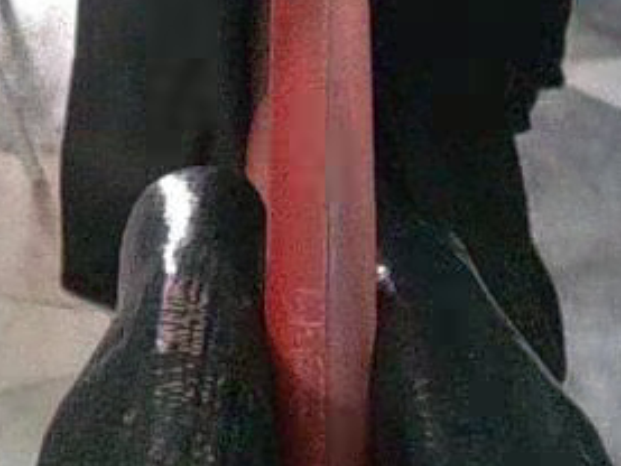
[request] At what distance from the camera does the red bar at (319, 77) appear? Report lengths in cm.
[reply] 8 cm
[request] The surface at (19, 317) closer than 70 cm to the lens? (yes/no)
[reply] No
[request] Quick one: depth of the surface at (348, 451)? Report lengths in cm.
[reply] 7 cm
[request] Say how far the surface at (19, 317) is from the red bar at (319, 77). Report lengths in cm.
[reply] 100 cm
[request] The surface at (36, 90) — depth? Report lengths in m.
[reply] 1.24 m
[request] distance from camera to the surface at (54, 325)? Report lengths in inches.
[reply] 39 in
